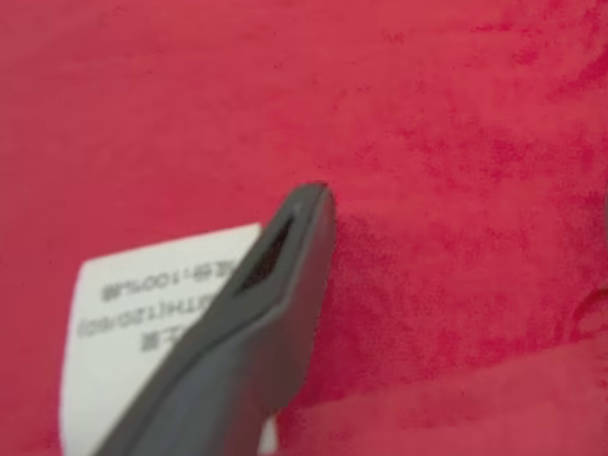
Estimate the camera's range to the spot at pixel (18, 116). 16.1 cm
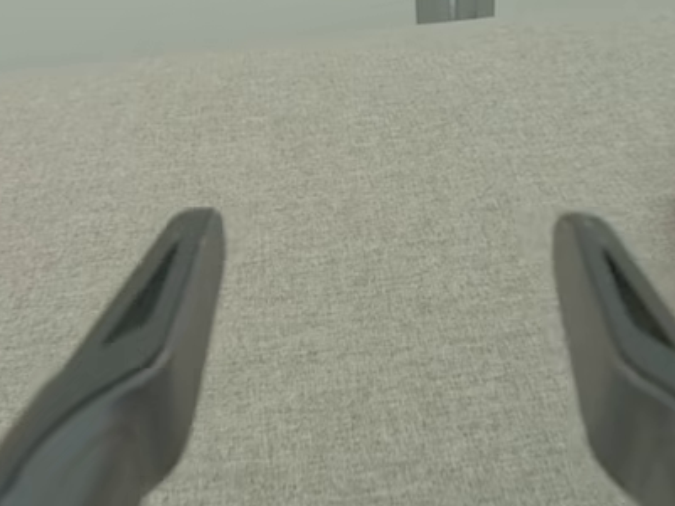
Estimate the camera's range to the spot at pixel (564, 155). 32.4 cm
